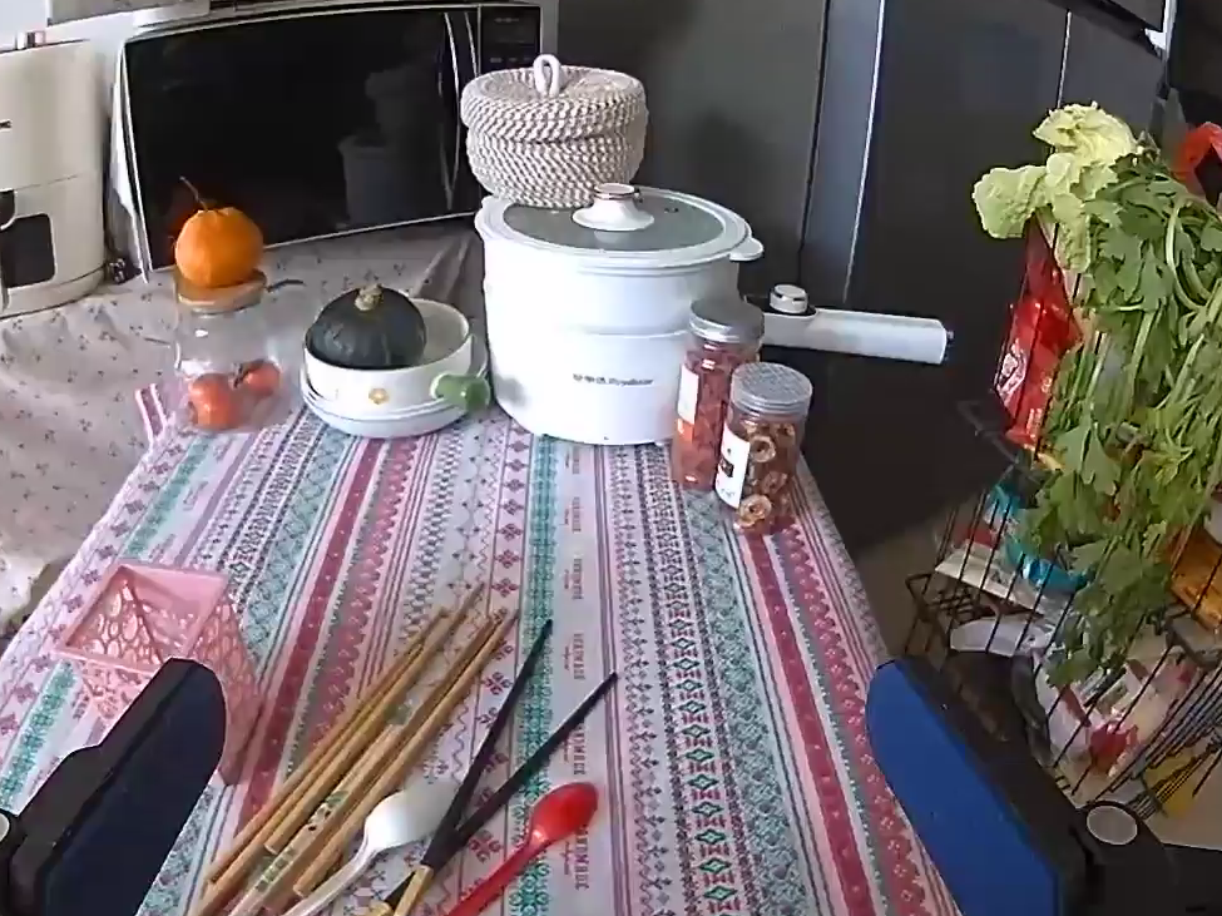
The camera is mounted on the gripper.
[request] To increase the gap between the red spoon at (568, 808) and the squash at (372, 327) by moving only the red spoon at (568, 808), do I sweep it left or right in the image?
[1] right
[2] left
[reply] [1] right
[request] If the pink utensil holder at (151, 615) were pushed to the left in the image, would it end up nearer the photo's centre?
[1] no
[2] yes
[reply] [1] no
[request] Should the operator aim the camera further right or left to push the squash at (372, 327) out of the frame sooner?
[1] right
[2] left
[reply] [1] right
